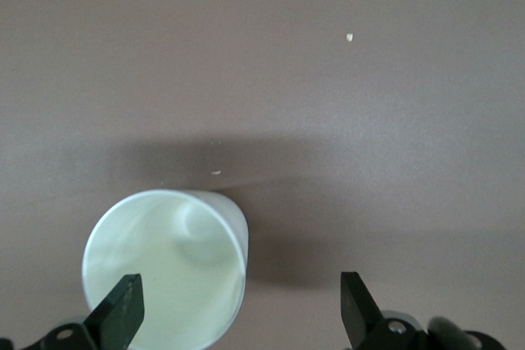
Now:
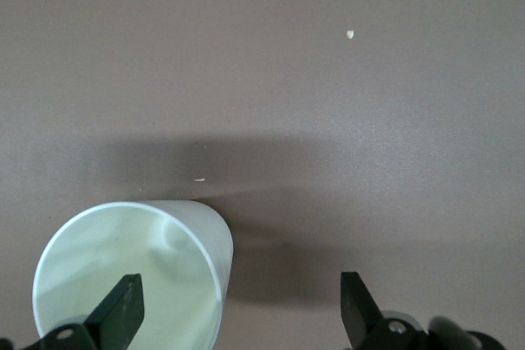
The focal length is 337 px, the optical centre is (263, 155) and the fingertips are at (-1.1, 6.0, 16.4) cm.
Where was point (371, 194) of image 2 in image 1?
[371, 182]
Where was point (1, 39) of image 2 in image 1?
[31, 49]
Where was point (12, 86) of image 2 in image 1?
[42, 91]
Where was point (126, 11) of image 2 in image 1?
[144, 21]
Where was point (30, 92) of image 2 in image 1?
[59, 96]
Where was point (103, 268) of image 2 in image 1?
[134, 254]
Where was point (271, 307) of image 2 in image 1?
[283, 287]
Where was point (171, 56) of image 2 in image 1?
[187, 61]
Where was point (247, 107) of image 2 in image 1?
[257, 106]
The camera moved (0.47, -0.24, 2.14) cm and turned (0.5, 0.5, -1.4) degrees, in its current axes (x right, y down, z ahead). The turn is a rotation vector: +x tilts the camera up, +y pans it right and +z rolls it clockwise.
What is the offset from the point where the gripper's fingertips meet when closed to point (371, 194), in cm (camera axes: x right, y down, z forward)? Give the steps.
In image 1: (371, 182)
Lens distortion: small
With the camera's turn undone = (371, 182) rotated by (-0.5, -0.5, 1.4) degrees = (367, 187)
Disparity in y = 187 − 194 = -7 px, too small to triangulate
Depth ≈ 20.0 cm
Right of the camera = (x − centre x) × depth / focal length = (371 − 263) × 20.0 / 337 = 6.4 cm
Down from the camera = (y − centre y) × depth / focal length = (194 − 155) × 20.0 / 337 = 2.3 cm
Offset = (right, down, depth) − fingertips = (6.4, 2.3, 20.0) − (-1.1, 6.0, 16.4) = (7.5, -3.7, 3.6) cm
Between the fingers? no
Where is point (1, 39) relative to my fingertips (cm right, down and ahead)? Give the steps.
In image 1: (31, 49)
Lens distortion: small
With the camera's turn undone = (31, 49) rotated by (-0.5, -0.5, 1.4) degrees = (30, 46)
Disparity in x = 30 − 1 = 29 px
Pixels from centre = 30 − 263 = -233 px
Depth = (focal length × move right − pixels from centre × move ahead) / disparity = (337 × 0.47 − (-233) × 2.14) / 29 = (158.39 − (-498.62)) / 29 = 657.01 / 29 = 22.7 cm
Right of the camera ≈ -17.9 cm
Down from the camera ≈ -7.9 cm
Offset = (right, down, depth) − fingertips = (-17.9, -7.9, 22.7) − (-1.1, 6.0, 16.4) = (-16.8, -13.9, 6.3) cm
Between the fingers? no
